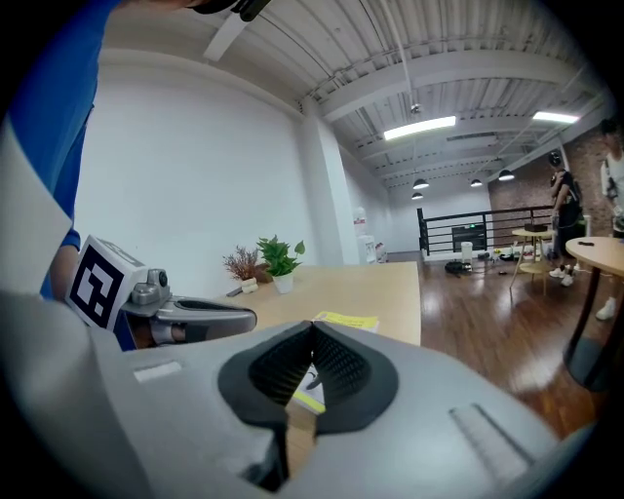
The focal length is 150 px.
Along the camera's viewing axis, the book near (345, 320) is thirty-nine centimetres out.
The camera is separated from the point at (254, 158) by one hundred ten centimetres.
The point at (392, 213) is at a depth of five hundred four centimetres.
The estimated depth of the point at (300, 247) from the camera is seventy-two centimetres.
